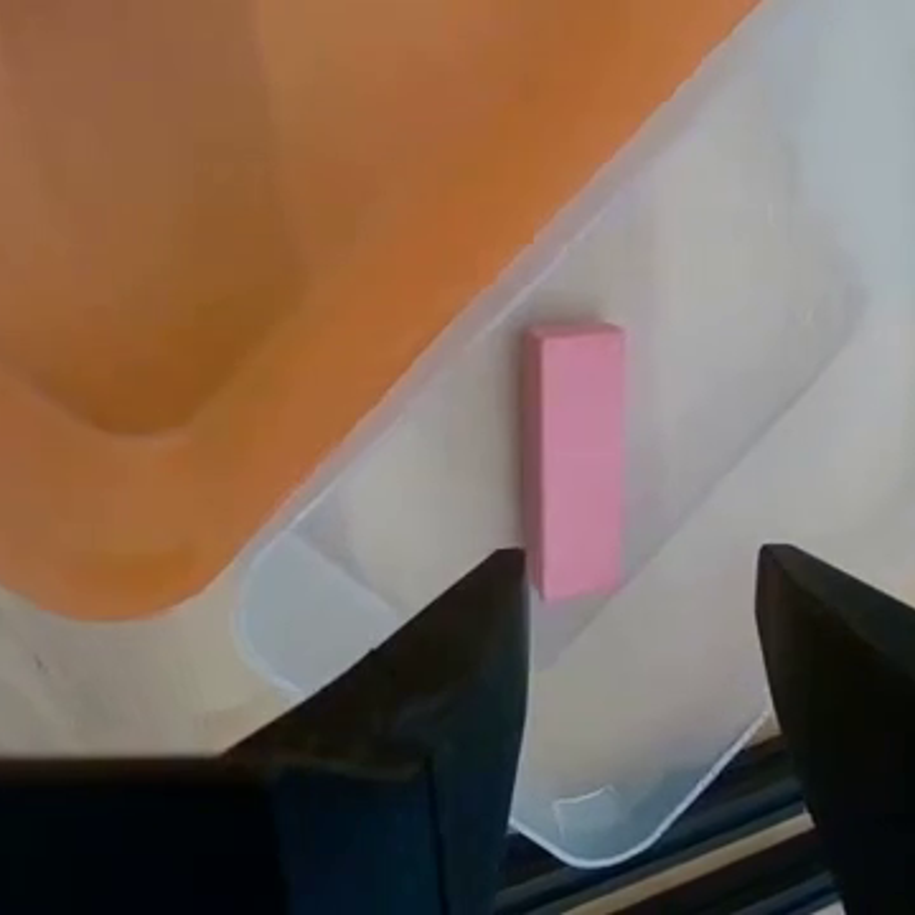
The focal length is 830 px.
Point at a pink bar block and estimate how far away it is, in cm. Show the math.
Location: (578, 458)
Edges: (571, 321), (571, 601)
Apparent span = 601 - 321 = 280 px
Physical span ≈ 7.9 cm
Distance = focal length × physical span / apparent span = 830 × 7.9 / 280 = 23.4 cm
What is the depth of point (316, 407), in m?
0.162
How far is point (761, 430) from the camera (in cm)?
26.3
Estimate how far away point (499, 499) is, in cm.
23.3
